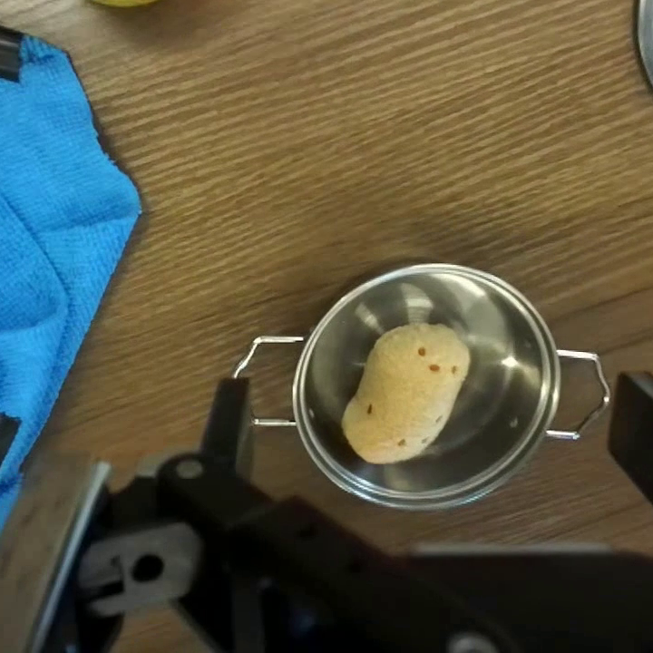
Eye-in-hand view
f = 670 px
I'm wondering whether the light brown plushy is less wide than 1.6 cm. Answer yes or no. No.
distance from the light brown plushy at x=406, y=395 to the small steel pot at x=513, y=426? About 4.9 cm.
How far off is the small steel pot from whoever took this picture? About 27.2 cm.
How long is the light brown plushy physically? About 6.2 cm.
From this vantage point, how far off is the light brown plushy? About 25.8 cm.
